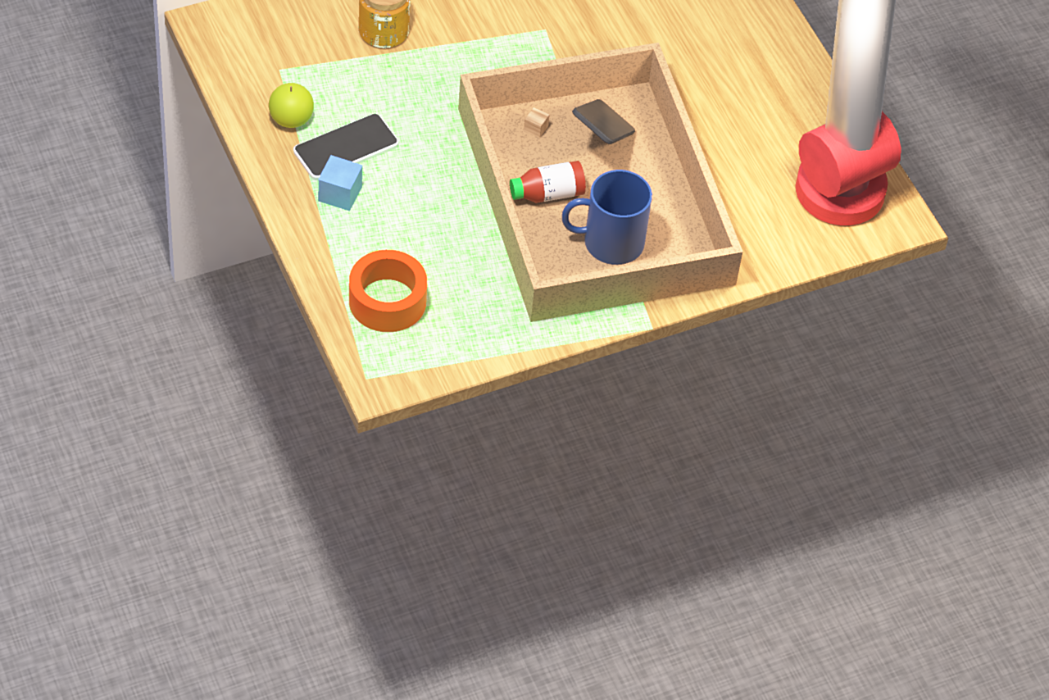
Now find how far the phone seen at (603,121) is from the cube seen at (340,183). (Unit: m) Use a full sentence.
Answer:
From the cube seen at (340,183) to the phone seen at (603,121) it is 0.39 m.
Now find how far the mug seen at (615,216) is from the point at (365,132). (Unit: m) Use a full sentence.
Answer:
From the point at (365,132) to the mug seen at (615,216) it is 0.43 m.
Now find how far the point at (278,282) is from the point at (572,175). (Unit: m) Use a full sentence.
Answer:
From the point at (572,175) to the point at (278,282) it is 0.89 m.
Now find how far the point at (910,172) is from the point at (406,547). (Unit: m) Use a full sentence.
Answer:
From the point at (406,547) to the point at (910,172) it is 1.19 m.
